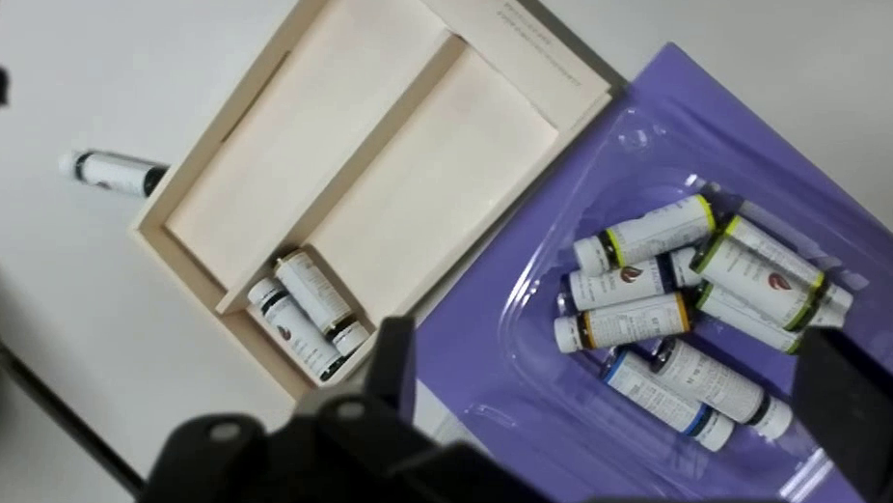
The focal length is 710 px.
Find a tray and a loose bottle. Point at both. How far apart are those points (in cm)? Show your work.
Tray: pixel (433, 180), depth ~ 44.8 cm
Loose bottle: pixel (114, 174), depth ~ 49.9 cm
Offset across the image ~ 22.8 cm
Depth offset = 49.9 - 44.8 = 5.1 cm
Straight-line distance = sqrt(offset across the image**2 + depth offset**2) = sqrt(22.8**2 + 5.1**2) = 23.4 cm
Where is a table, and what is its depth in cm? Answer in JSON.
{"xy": [144, 32], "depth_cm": 49.3}
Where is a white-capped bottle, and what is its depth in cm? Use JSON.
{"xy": [714, 382], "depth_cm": 39.2}
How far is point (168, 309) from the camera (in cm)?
52.0
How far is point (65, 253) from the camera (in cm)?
53.8
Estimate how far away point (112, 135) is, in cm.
51.2
